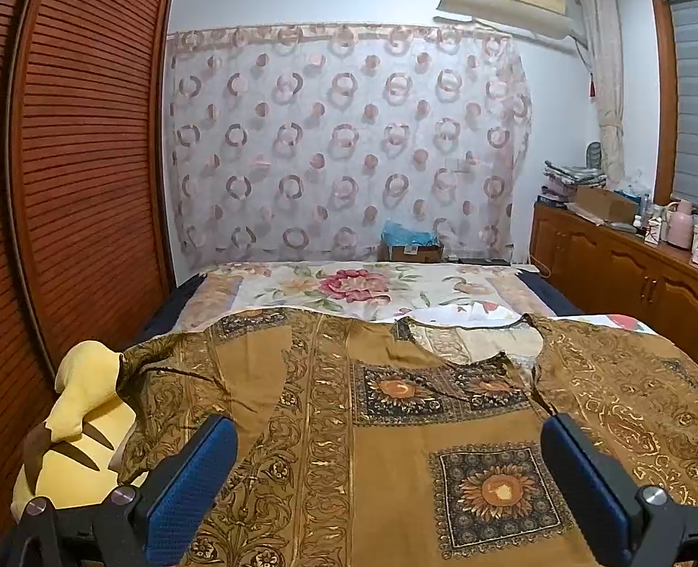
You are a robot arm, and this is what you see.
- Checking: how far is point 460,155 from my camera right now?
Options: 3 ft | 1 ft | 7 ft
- 7 ft
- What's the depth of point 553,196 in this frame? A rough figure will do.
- 6 ft.
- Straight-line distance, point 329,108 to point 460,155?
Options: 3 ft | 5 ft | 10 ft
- 3 ft
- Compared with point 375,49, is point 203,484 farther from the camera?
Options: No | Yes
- No
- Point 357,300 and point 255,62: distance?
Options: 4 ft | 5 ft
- 5 ft
